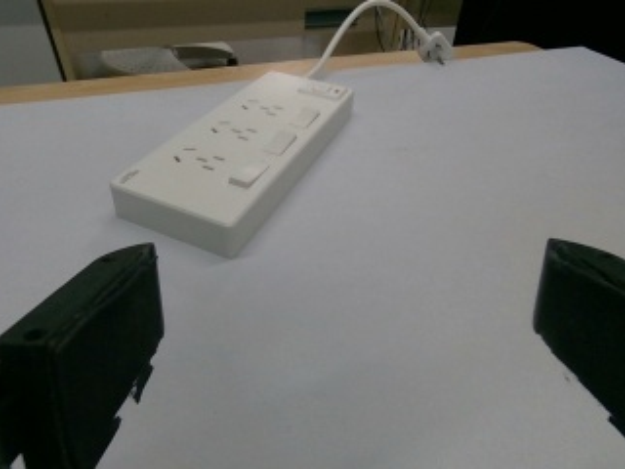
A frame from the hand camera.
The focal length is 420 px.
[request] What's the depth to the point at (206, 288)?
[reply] Somewhere near 224 millimetres.
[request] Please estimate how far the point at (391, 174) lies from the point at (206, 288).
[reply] About 169 millimetres.
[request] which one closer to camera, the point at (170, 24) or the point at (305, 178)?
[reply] The point at (305, 178).
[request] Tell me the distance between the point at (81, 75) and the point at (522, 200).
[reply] Approximately 1392 millimetres.
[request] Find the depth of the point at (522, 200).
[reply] Depth: 311 millimetres.
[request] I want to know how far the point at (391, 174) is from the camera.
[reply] 322 millimetres, roughly.
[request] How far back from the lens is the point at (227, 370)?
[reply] Roughly 189 millimetres from the viewpoint.
